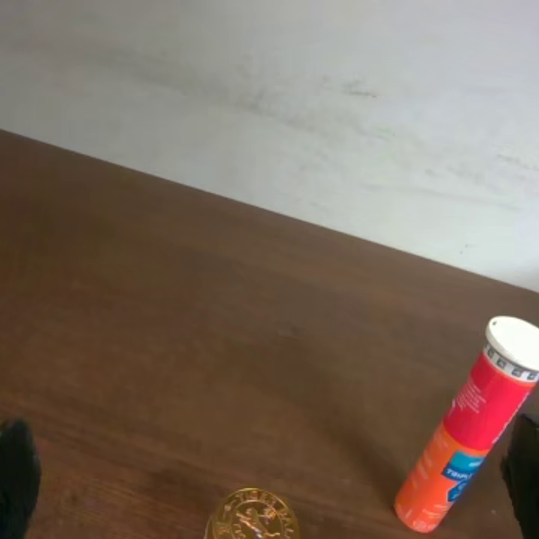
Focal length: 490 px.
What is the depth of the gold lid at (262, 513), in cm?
27.0
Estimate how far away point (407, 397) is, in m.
0.381
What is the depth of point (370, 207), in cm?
60.7
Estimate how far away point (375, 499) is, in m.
0.292
